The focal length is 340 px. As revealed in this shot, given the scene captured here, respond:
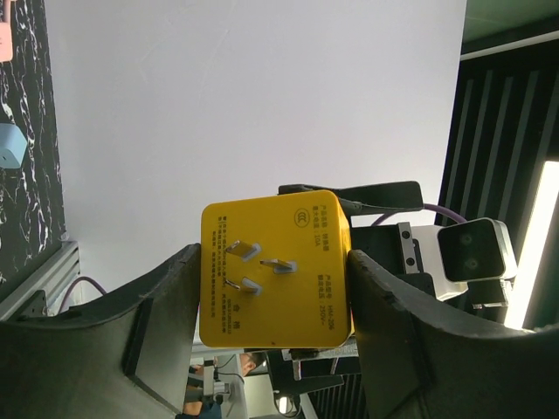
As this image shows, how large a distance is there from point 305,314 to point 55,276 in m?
0.686

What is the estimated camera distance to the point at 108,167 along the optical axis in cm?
73.9

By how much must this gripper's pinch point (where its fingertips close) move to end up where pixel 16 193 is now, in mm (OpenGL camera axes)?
(-389, 48, -349)

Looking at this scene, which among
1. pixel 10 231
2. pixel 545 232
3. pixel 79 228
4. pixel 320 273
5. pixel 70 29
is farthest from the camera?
pixel 545 232

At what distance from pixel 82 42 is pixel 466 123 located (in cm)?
234.8

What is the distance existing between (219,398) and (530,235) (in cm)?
178.1

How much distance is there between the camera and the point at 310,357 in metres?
0.162

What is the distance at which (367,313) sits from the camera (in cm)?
11.5

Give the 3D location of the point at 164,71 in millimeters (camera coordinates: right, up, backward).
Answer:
(-247, 301, -719)

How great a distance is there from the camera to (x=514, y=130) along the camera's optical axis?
6.527 feet

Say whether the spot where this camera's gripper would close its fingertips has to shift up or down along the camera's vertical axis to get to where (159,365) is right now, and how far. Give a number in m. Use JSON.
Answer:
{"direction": "down", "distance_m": 0.022}

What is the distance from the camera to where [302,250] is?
5.03 inches

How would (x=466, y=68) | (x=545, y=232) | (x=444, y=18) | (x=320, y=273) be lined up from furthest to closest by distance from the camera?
(x=466, y=68) > (x=545, y=232) > (x=444, y=18) > (x=320, y=273)

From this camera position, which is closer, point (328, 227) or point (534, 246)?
point (328, 227)

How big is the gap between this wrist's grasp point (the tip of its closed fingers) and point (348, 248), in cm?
3.4

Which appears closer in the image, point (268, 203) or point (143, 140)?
point (268, 203)

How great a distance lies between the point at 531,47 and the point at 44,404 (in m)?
2.271

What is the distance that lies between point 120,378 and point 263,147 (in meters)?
0.768

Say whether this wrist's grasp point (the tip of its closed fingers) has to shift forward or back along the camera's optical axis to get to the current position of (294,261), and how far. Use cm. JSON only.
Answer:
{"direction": "back", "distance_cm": 2.2}

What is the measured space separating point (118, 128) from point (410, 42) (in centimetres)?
71.7

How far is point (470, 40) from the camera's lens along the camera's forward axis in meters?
1.966

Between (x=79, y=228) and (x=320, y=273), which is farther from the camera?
(x=79, y=228)

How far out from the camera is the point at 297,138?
827mm

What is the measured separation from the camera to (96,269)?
793 mm

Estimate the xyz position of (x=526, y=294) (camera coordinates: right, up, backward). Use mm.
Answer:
(1351, -451, -1852)

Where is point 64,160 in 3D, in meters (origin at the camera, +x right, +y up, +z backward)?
(-0.455, 0.110, -0.709)

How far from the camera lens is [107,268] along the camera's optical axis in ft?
2.623
